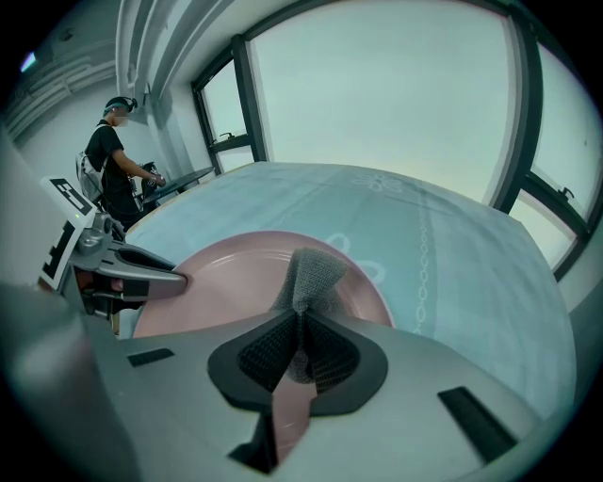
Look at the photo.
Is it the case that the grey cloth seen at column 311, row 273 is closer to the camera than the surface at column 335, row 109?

yes

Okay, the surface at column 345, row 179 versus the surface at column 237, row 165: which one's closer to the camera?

the surface at column 345, row 179

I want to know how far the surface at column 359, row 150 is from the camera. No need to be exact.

711 millimeters

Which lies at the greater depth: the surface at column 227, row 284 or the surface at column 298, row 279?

the surface at column 227, row 284

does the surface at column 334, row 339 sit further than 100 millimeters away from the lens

no

